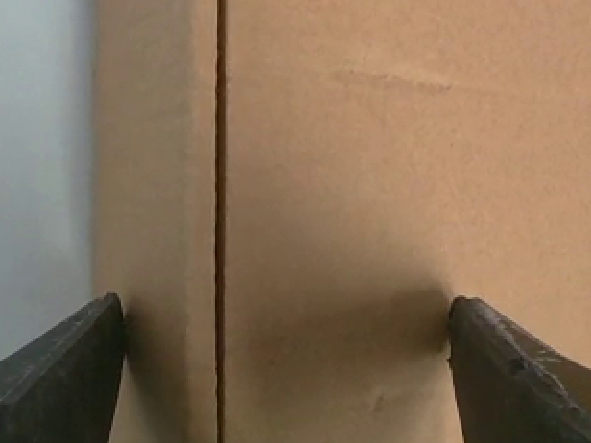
Q1. checking depth order, the spot at (327, 307) or the spot at (23, 292) nearer the camera?
A1. The spot at (327, 307).

Q2. How far is the spot at (321, 388) from me, looking through this camera, in mm?
A2. 139 millimetres.

Q3. What's the camera's distance to the spot at (25, 254), in mm?
A3. 169 millimetres.

